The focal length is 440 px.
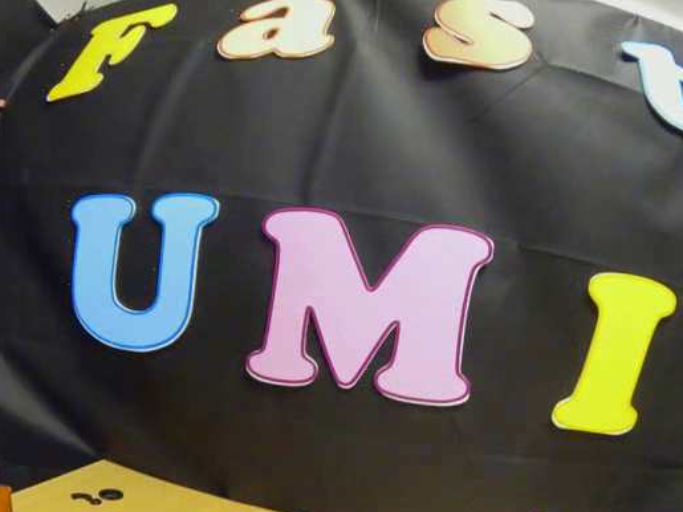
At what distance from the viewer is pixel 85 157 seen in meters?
0.753

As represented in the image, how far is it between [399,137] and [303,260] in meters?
0.285

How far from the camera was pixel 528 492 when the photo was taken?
22.49 inches

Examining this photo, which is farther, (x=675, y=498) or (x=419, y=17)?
(x=419, y=17)

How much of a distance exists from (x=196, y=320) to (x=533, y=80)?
78.2 cm

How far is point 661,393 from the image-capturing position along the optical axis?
55.4 centimetres

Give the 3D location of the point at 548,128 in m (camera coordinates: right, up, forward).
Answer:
(0.351, 0.277, 0.670)

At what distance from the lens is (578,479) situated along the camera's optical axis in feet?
1.824

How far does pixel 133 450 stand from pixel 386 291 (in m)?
0.647

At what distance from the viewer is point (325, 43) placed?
30.70 inches

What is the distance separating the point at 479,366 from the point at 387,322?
164 millimetres

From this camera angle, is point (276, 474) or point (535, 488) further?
point (276, 474)

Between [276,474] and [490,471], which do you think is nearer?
[490,471]

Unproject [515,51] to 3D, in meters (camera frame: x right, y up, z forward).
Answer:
(0.320, 0.493, 0.726)

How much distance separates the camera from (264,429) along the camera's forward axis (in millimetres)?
666

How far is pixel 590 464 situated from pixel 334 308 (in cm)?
54.0

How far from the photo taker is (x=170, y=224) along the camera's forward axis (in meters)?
0.719

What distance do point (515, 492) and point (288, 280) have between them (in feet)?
1.849

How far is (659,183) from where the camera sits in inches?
24.59

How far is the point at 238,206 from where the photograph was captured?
716 mm

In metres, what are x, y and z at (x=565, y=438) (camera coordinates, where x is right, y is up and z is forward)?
(0.369, -0.331, 0.572)
